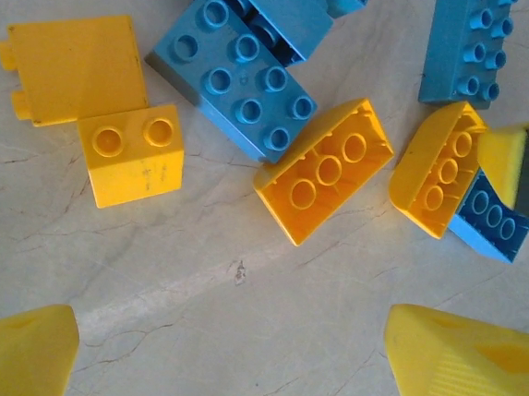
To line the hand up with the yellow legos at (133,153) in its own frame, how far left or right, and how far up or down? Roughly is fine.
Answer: 0.03 metres to the left; 0.03 metres up.
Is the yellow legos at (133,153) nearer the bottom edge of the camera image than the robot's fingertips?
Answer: No.
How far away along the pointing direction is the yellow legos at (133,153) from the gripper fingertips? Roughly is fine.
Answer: Around 0.04 metres.
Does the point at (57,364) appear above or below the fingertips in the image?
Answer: Below.
